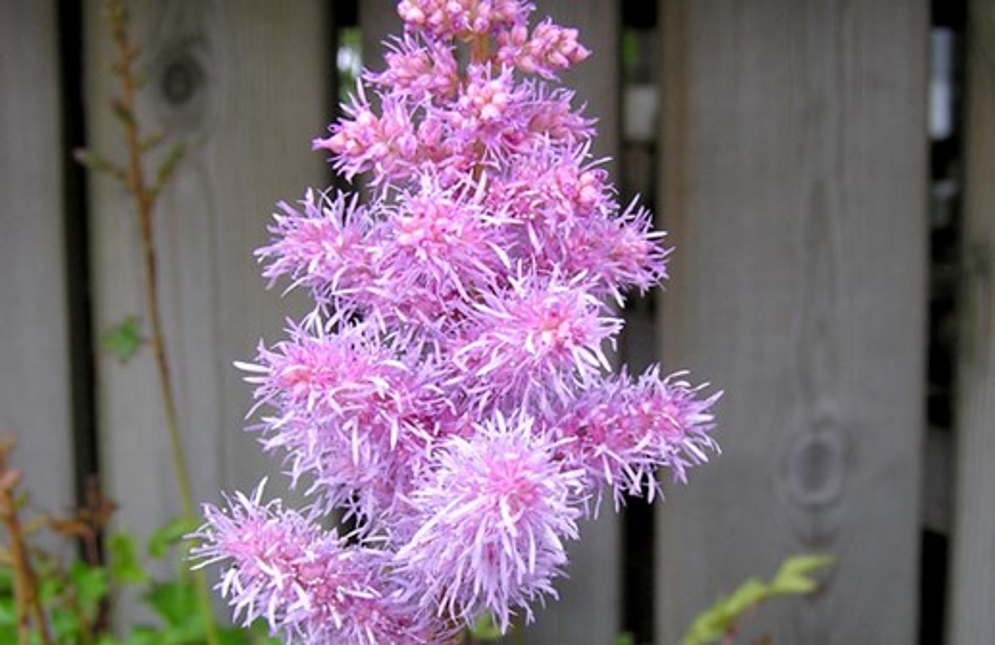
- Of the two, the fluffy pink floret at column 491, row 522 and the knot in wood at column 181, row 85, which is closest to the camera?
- the fluffy pink floret
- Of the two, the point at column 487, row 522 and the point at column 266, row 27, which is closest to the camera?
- the point at column 487, row 522
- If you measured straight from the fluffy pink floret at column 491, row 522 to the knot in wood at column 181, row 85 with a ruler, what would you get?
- 11.6 inches
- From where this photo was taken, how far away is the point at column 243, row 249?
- 21.6 inches
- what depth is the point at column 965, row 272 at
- 21.8 inches
